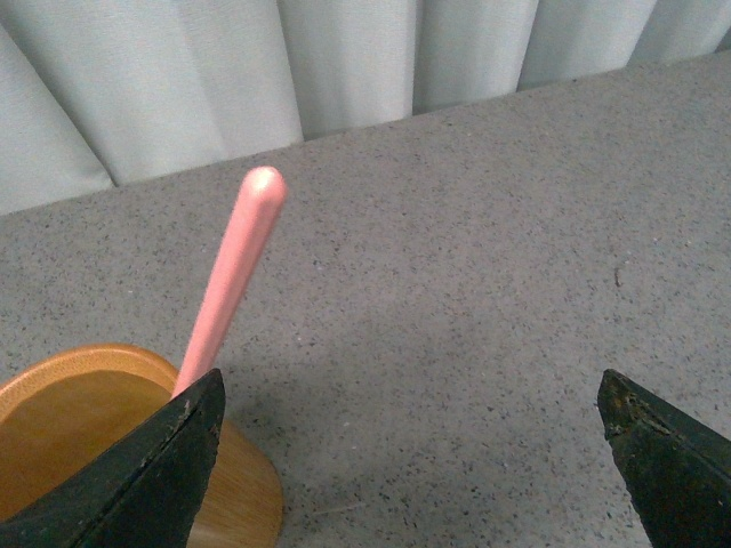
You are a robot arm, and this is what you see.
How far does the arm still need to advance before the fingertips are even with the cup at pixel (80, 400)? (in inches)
1.7
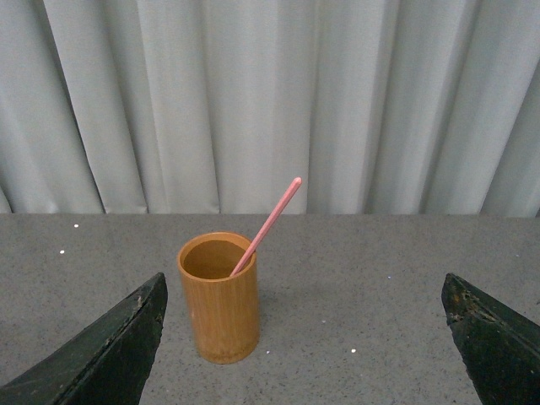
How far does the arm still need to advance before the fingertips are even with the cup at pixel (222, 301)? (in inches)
6.4
